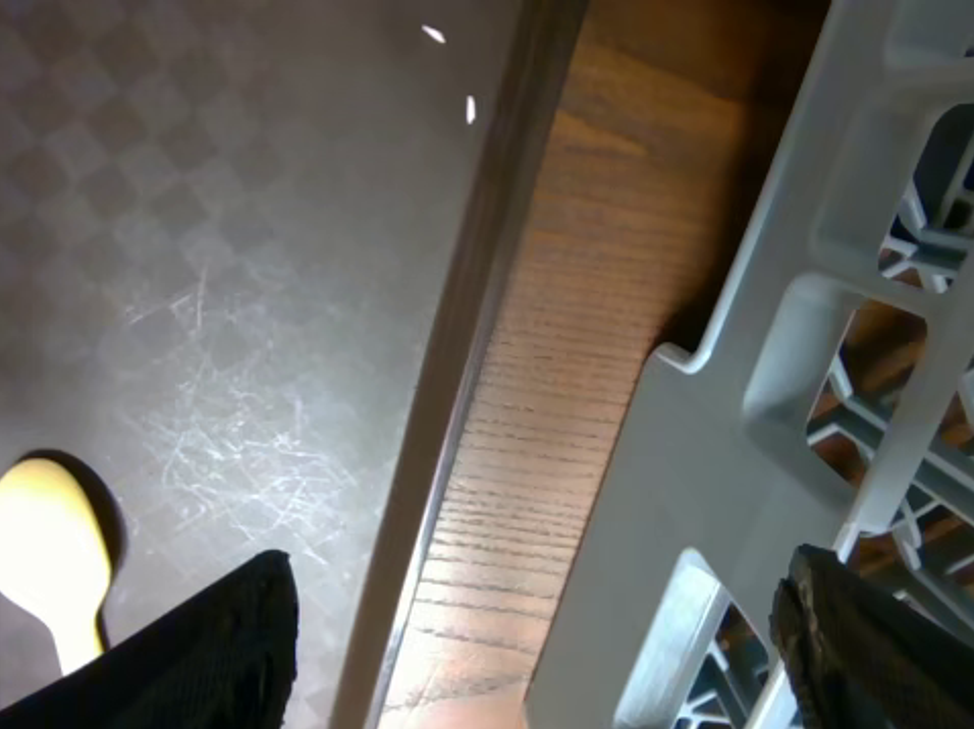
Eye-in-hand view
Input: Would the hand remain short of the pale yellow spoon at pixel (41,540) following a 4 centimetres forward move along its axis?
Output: yes
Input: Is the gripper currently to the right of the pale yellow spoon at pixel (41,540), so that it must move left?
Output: yes
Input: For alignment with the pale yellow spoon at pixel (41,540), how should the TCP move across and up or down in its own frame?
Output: left: 14.4 centimetres, then down: 5.7 centimetres
